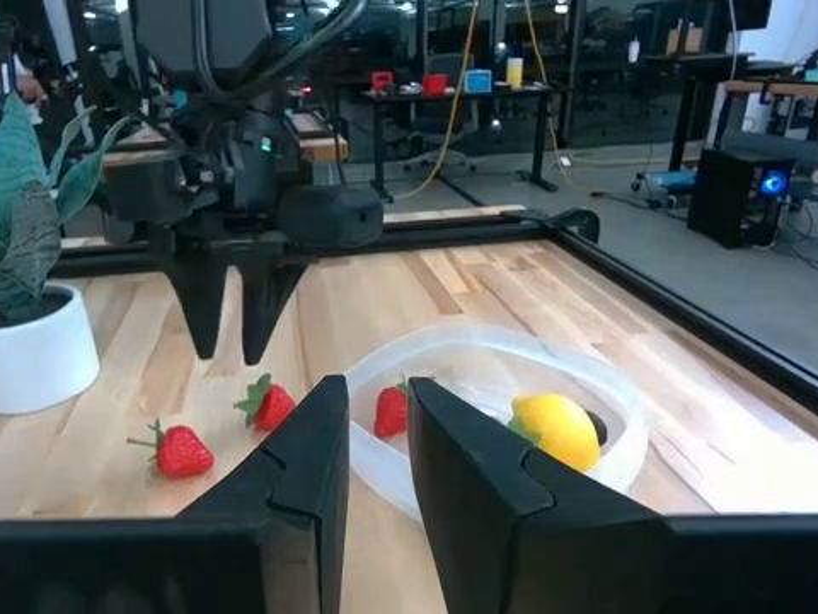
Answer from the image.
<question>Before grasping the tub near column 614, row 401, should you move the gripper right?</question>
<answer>Yes</answer>
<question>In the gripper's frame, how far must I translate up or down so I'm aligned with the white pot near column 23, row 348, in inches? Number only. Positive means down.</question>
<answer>4.7</answer>
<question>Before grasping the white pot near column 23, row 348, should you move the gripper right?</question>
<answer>No</answer>
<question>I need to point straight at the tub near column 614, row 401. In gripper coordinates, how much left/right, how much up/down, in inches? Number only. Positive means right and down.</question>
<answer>[6.3, 4.7]</answer>
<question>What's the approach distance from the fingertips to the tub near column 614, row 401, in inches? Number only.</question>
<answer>8.0</answer>
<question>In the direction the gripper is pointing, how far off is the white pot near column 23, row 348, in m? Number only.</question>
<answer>0.280</answer>
